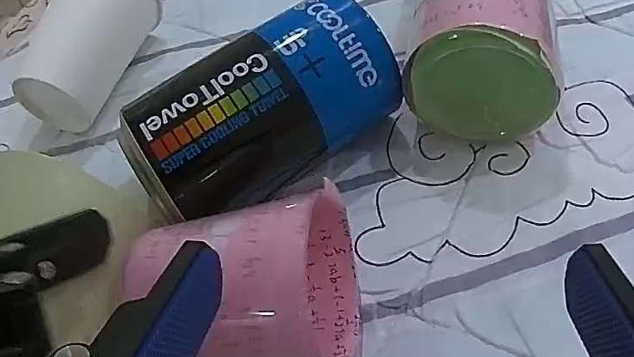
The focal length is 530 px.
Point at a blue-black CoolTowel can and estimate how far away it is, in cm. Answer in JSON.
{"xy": [230, 130], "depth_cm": 18.4}
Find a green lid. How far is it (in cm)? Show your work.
Position in the image: (477, 84)
Edges: (406, 83), (557, 83)
Apparent size = 557 − 406 = 151 px
True size ≈ 6.0 cm
Depth = focal length × true size ÷ apparent size = 530 × 6.0 ÷ 151 = 21.1 cm
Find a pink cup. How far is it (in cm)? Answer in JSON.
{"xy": [287, 328], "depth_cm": 12.8}
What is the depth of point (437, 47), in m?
0.199
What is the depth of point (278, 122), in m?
0.192
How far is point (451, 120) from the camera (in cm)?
22.2
